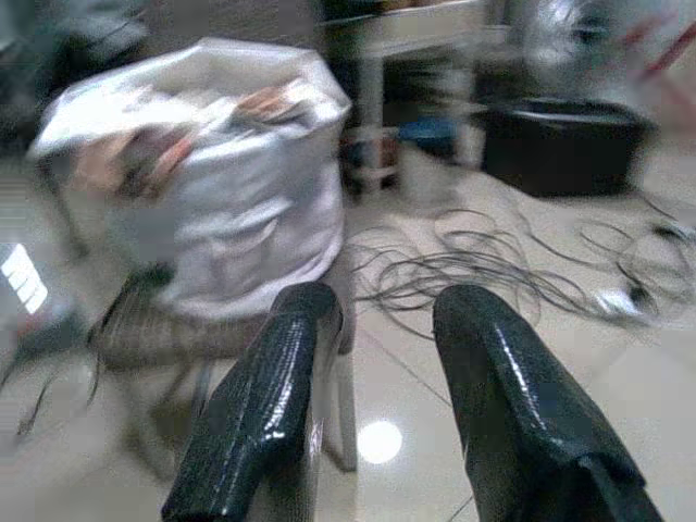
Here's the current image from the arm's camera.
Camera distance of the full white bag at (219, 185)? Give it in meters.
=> 0.532 meters.
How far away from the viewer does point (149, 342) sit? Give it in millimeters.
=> 634 millimeters.
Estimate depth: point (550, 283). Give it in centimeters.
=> 127.6 centimeters.
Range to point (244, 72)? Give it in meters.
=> 0.722 meters.
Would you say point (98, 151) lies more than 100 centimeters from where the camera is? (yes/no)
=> No.
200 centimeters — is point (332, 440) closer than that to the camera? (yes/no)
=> Yes.
